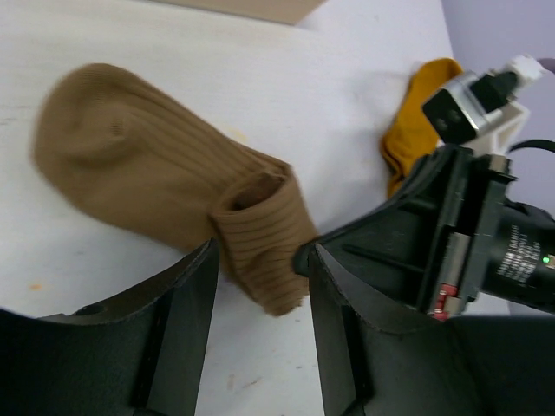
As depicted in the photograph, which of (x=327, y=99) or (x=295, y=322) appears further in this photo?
(x=327, y=99)

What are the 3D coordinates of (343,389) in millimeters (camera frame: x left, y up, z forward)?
(-14, -38, 72)

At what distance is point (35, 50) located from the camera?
0.520 feet

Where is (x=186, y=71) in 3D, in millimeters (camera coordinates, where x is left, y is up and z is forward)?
(56, 86, 209)

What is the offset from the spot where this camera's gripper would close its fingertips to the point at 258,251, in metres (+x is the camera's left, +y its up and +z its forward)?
(0.004, -0.006, 0.041)

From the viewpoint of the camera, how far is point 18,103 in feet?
0.497

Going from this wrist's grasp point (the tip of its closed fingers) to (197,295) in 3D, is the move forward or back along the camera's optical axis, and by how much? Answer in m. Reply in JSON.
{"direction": "back", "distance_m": 0.040}

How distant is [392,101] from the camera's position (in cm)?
37.2

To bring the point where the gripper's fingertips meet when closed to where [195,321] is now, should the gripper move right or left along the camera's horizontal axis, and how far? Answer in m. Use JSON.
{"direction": "left", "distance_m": 0.020}

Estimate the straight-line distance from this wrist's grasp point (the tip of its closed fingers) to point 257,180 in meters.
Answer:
0.067

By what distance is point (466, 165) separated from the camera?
0.630ft

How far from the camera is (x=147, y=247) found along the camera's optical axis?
0.181 meters

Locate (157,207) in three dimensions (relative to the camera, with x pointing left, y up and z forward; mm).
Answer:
(63, 1, 180)

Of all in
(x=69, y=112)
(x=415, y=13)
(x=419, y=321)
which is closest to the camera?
(x=419, y=321)

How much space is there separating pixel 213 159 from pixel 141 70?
0.209ft

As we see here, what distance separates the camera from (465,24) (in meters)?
0.525

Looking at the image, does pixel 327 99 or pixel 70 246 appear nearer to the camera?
pixel 70 246

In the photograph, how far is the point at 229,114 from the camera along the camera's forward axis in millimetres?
227

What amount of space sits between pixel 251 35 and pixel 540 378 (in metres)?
0.264

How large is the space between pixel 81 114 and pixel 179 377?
131 millimetres

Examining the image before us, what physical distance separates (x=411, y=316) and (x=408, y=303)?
0.139 meters

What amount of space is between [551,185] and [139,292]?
0.598m

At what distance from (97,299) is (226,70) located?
162 millimetres

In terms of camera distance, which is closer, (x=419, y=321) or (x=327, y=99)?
(x=419, y=321)

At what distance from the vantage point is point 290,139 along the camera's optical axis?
0.856 feet

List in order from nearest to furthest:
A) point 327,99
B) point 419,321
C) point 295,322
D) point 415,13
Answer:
point 419,321 < point 295,322 < point 327,99 < point 415,13

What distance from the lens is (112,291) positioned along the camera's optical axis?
0.548 ft
